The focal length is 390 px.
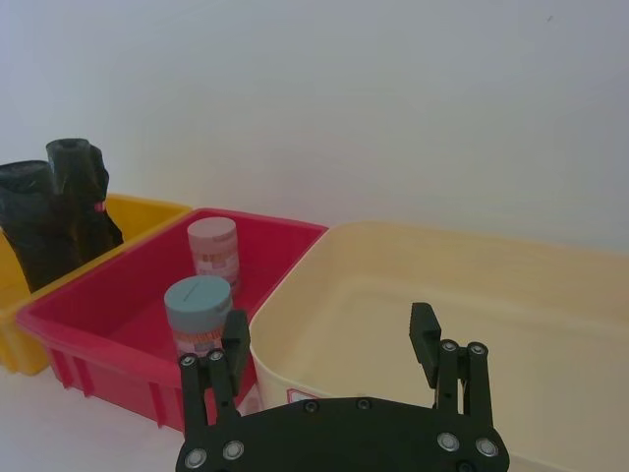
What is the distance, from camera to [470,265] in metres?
0.41

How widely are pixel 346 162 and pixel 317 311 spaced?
0.20 meters

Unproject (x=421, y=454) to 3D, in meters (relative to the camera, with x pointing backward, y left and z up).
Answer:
(-0.099, -0.027, -0.057)

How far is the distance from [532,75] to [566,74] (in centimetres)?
3.0

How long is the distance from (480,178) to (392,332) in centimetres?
20.2

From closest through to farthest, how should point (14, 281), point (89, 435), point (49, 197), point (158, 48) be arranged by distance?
1. point (89, 435)
2. point (49, 197)
3. point (14, 281)
4. point (158, 48)

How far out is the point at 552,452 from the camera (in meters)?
0.27

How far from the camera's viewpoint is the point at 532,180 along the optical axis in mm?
413

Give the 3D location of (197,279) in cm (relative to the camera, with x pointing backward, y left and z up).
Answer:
(-30.6, 9.4, -3.5)

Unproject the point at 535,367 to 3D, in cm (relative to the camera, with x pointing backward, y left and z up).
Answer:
(-34.1, -19.5, -11.7)

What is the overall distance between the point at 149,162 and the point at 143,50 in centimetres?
16.0

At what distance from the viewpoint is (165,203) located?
1.635 ft

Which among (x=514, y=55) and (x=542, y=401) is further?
(x=514, y=55)

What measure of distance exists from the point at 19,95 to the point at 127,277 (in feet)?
1.60

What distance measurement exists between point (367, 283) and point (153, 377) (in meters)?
0.27

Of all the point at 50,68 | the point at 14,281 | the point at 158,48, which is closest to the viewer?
the point at 14,281

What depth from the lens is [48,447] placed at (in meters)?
0.27

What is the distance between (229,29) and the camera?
471 mm

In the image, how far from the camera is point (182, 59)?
1.695 ft

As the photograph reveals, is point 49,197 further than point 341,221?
No

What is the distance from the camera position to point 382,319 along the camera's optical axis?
39.9 centimetres

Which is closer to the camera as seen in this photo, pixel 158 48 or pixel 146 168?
pixel 158 48

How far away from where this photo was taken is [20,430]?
0.930 ft
